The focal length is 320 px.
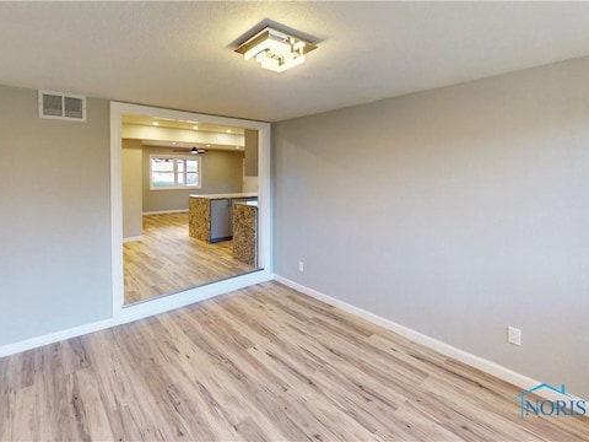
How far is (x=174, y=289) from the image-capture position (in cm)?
393

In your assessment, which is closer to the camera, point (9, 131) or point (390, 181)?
point (9, 131)

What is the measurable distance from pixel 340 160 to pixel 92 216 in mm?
2642

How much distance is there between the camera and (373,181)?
3.37 metres

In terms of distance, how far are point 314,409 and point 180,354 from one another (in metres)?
1.22

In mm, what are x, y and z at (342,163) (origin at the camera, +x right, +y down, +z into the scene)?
(515, -634, 3637)

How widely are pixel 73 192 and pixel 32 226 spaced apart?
1.43 feet

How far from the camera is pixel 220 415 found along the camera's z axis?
2.00 m

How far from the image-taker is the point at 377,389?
2377 mm

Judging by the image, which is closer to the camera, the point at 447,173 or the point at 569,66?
the point at 569,66

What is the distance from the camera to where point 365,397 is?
2.29 meters

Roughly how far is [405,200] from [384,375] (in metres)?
1.53

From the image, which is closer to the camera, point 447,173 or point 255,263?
point 447,173

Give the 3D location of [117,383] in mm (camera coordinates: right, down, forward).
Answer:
(-1312, 1199, 2216)

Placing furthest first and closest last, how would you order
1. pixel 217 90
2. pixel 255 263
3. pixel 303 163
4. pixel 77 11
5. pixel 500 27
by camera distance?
pixel 255 263 → pixel 303 163 → pixel 217 90 → pixel 500 27 → pixel 77 11

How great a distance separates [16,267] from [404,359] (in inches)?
133

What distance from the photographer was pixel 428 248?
302cm

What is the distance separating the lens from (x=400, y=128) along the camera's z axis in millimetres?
3100

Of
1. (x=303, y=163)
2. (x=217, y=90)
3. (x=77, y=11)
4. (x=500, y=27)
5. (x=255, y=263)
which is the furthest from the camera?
(x=255, y=263)

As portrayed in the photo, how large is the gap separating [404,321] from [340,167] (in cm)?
171

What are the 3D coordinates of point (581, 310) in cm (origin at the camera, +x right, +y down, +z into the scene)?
(182, 57, 229)

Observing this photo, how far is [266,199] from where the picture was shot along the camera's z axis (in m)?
4.56

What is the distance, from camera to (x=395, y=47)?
194 centimetres
